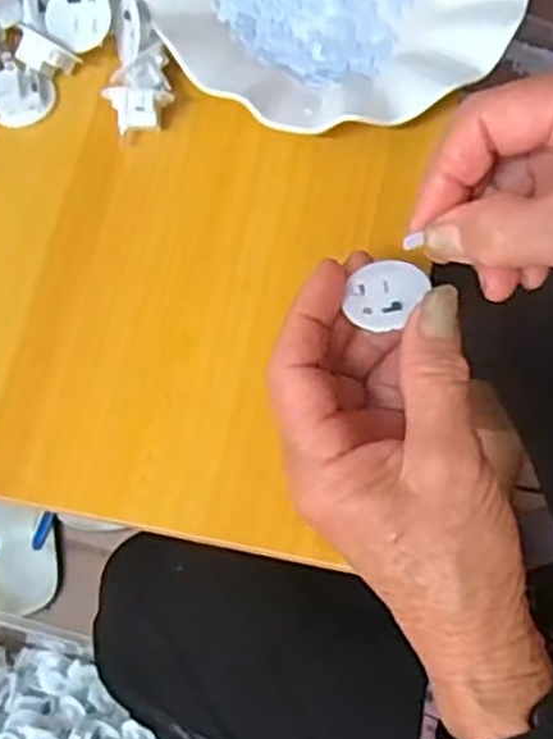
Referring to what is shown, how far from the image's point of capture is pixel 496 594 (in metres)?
0.27

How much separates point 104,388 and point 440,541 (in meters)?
0.16

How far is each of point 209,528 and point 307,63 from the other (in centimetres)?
22.7

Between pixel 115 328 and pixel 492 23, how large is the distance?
0.23 m

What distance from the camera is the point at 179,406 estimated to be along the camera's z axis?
0.36 m

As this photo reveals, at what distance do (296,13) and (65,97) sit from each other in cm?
12.2

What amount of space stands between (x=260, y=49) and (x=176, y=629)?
13.77 inches

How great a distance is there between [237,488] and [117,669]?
0.945ft

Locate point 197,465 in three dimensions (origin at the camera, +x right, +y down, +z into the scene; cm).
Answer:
(-3.2, 4.0, 35.1)

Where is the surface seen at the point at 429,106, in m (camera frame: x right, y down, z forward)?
(0.069, -0.119, 0.381)

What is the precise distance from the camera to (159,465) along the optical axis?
1.150 ft

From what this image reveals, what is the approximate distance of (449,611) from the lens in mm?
271

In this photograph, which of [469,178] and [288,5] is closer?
[469,178]

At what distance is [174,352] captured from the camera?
370mm

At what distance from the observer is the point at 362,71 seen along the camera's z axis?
0.41 meters

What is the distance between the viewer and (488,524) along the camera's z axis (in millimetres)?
273

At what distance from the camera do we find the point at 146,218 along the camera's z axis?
39.6 centimetres

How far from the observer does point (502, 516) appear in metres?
0.28

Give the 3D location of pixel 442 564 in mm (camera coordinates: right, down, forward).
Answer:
(53, 63, 271)
